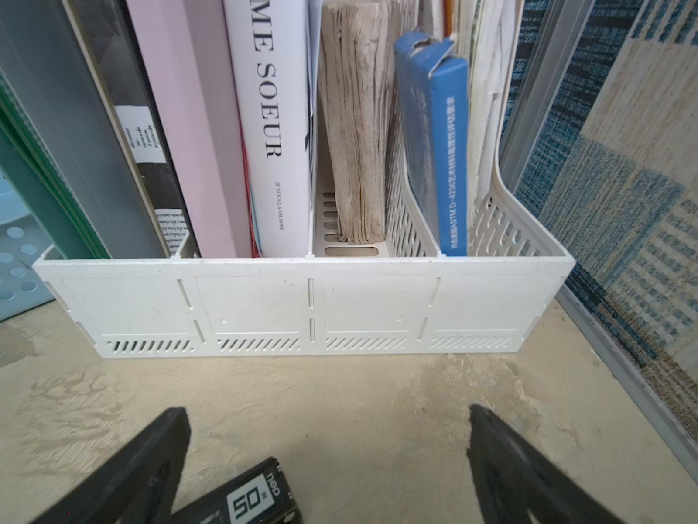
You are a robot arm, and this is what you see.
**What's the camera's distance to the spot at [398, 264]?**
It's 7.1 inches away.

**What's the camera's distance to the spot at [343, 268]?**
It's 7.0 inches away.

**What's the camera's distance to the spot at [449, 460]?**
It's 7.4 inches away.

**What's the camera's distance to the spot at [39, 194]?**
It's 5.7 inches away.

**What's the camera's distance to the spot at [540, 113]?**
It's 16.1 inches away.

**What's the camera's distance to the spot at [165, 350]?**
It's 8.5 inches away.

